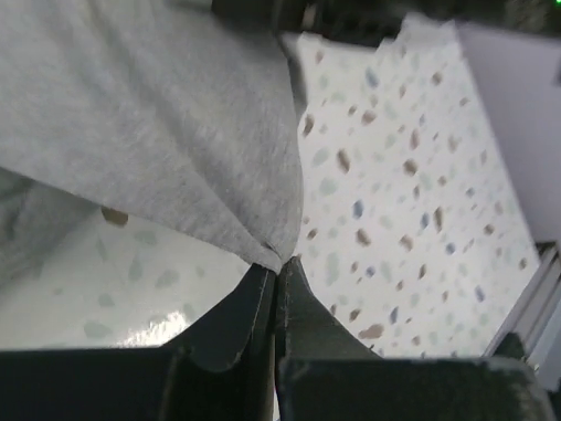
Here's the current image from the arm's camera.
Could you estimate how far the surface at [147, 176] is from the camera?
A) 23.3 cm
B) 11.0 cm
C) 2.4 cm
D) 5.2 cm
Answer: A
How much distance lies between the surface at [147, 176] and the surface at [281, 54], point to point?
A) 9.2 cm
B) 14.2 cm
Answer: B
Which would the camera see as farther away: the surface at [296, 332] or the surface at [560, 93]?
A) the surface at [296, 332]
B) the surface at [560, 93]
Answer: B
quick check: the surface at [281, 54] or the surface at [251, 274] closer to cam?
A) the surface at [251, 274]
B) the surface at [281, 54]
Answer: A
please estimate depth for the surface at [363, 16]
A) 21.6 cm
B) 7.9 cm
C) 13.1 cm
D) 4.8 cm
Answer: A
